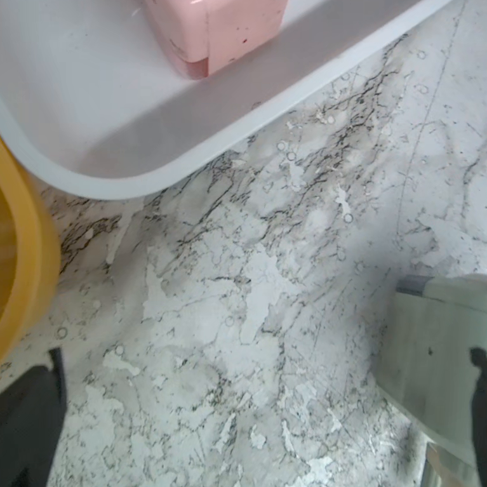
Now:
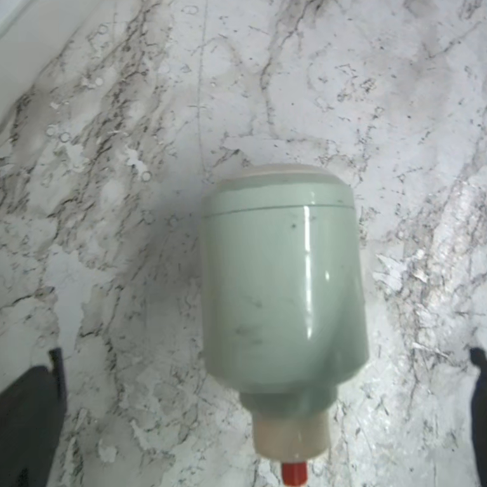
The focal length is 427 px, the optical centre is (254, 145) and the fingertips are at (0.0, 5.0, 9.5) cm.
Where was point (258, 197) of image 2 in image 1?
out of view
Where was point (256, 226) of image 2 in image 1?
out of view
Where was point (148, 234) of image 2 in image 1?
[337, 268]
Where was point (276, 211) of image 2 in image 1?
out of view
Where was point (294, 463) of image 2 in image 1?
out of view
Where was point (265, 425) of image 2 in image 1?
out of view
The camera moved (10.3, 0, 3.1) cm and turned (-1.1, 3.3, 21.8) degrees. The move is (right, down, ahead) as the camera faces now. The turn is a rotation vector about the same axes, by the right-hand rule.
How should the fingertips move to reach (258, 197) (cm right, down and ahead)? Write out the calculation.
Match in image 1: out of view, so can't triangulate
Depth by eye ~ 12.8 cm
Right of the camera = (x - centre x) * depth / focal length = (258 - 254) * 12.8 / 427 = 0.1 cm
Down from the camera = (y - centre y) * depth / focal length = (197 - 145) * 12.8 / 427 = 1.6 cm
From the fingertips = (right, down, depth) - fingertips = (0.1, 1.6, 12.8) - (0.0, 5.0, 9.5) = (0.1, -3.4, 3.3) cm
Between the fingers? no
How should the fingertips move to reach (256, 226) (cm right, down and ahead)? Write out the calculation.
Match in image 1: out of view, so can't triangulate
Depth by eye ~ 12.6 cm
Right of the camera ~ 0.1 cm
Down from the camera ~ 2.2 cm
From the fingertips = (right, down, depth) - fingertips = (0.1, 2.2, 12.6) - (0.0, 5.0, 9.5) = (0.1, -2.8, 3.1) cm
Between the fingers? no
